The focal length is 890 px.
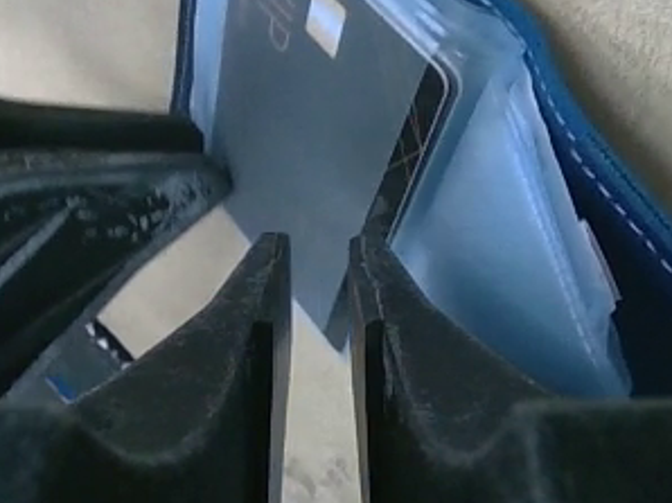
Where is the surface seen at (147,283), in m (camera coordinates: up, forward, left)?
(-0.010, 0.301, 0.063)

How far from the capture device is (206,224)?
0.247 meters

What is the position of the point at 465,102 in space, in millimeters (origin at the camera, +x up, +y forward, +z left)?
(22, 130, -19)

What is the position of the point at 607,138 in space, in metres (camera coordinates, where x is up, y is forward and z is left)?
(0.017, 0.133, -0.041)

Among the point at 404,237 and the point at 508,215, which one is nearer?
the point at 508,215

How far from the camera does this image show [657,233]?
12.1 cm

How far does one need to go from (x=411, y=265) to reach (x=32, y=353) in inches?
3.59

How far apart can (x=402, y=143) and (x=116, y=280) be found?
0.086m

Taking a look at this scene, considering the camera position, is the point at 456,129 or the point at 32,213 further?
the point at 32,213

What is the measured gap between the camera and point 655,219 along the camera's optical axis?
0.402 feet

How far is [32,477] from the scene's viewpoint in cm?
3.5

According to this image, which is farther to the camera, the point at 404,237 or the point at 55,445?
the point at 404,237

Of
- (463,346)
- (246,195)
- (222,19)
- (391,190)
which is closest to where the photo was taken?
(463,346)

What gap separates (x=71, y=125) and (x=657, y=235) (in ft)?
0.426

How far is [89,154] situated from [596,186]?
0.108 meters

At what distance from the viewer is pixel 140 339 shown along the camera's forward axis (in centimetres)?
32.7

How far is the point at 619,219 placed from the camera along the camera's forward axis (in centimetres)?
12.4

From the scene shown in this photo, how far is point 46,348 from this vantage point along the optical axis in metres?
0.198

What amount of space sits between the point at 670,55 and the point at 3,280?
0.138 m

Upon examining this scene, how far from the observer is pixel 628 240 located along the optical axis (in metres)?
0.124

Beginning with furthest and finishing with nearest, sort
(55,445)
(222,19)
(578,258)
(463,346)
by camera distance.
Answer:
(222,19), (578,258), (463,346), (55,445)

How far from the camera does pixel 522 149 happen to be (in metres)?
0.127

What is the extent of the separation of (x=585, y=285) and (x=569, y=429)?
0.306 feet
